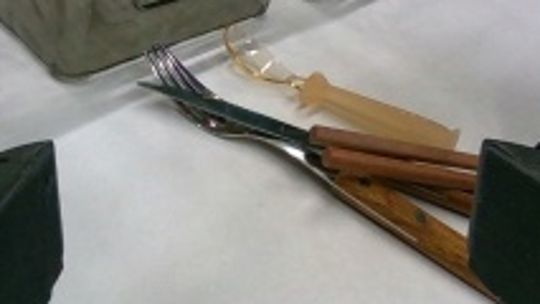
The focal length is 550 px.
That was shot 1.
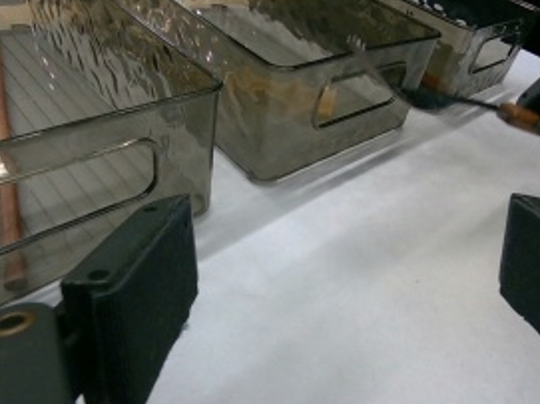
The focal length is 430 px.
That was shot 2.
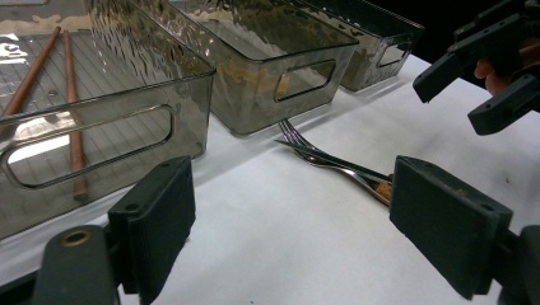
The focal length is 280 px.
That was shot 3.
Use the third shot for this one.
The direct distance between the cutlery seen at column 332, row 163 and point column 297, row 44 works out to 18.5 centimetres.
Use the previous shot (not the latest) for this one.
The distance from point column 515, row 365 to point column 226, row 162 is 19.1 centimetres.
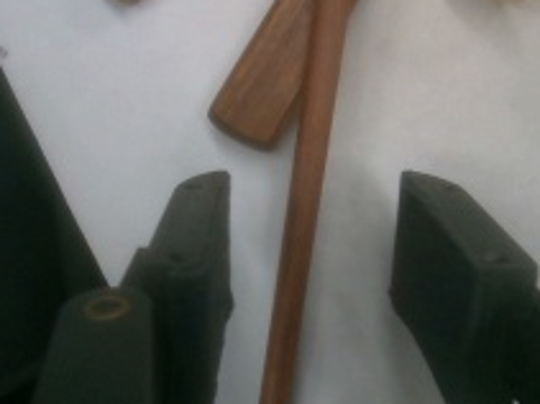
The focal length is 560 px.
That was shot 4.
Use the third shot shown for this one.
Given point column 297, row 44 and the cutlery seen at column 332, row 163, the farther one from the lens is point column 297, row 44.
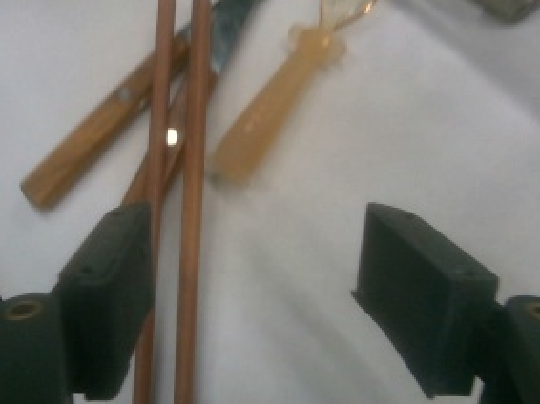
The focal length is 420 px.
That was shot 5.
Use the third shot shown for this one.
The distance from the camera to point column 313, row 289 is 16.8 centimetres.
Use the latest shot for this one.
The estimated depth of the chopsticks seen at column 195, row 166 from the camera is 16.9 centimetres.
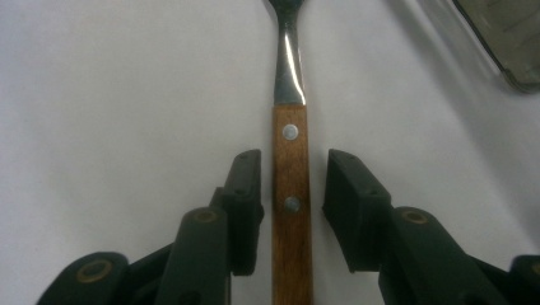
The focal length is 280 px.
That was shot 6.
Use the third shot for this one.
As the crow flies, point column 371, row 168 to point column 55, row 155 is 24.2 centimetres.
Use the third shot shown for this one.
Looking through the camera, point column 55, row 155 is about 14.0 centimetres away.
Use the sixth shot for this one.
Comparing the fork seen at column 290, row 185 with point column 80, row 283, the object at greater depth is the fork seen at column 290, row 185.
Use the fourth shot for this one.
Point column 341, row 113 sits 12.4 centimetres from the camera.
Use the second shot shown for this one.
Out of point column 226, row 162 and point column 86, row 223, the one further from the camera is point column 226, row 162.
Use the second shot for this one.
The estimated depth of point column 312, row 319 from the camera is 19.7 centimetres.
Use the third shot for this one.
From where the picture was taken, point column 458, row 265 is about 7.1 centimetres away.
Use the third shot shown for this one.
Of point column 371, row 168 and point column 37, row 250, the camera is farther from point column 371, row 168.
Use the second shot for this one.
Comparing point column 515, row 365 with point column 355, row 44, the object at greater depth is point column 355, row 44.
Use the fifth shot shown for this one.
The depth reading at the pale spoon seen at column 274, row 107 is 16.8 centimetres.
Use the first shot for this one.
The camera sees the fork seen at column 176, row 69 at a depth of 26.6 centimetres.
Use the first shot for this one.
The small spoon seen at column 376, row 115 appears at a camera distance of 27.6 centimetres.
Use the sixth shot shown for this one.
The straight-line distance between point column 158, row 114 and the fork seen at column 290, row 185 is 6.8 centimetres.
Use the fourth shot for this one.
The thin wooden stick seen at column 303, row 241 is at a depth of 11.2 centimetres.
